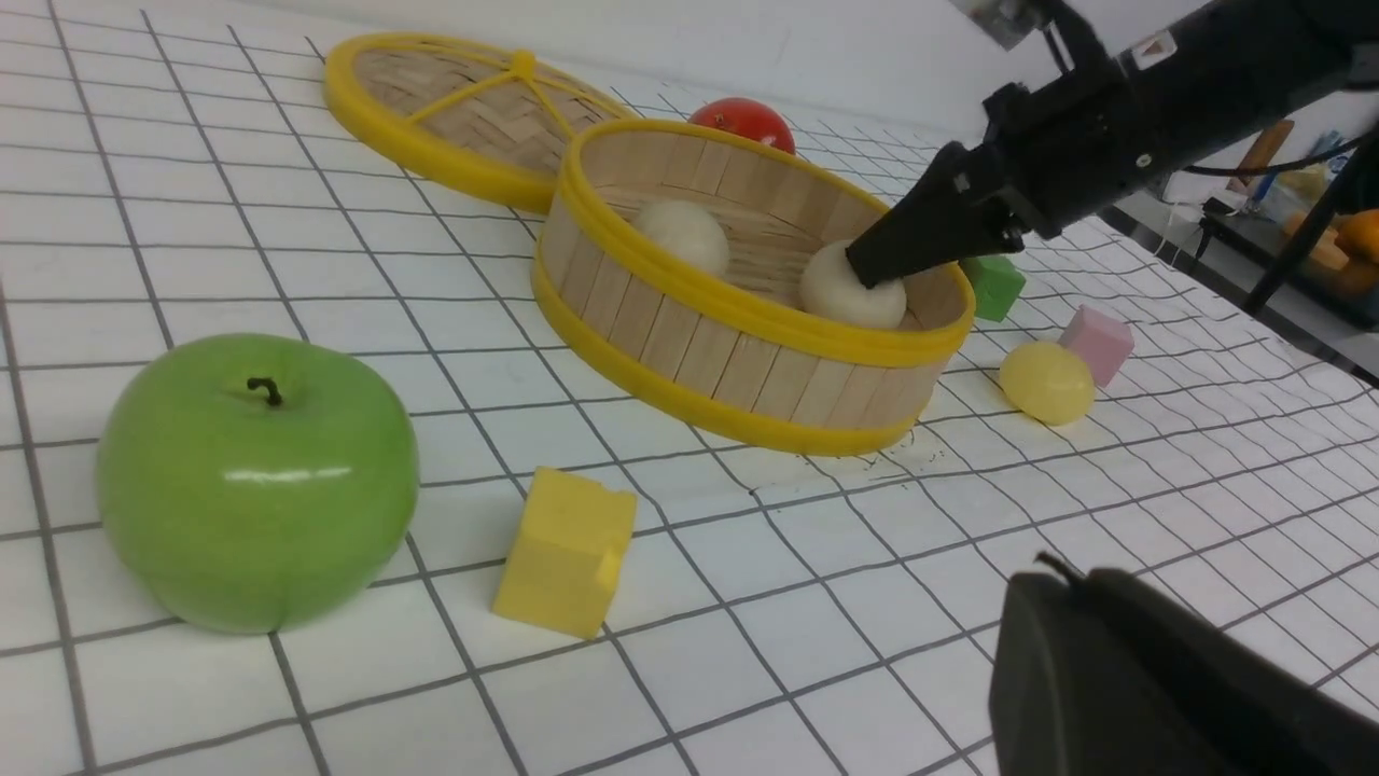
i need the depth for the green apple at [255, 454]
23.5 centimeters
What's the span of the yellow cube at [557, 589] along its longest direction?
4.8 centimeters
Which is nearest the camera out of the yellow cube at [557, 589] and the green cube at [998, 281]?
the yellow cube
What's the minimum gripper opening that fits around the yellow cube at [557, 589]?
3.3 centimeters
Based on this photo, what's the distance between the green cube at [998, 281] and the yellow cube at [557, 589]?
43.8 centimeters
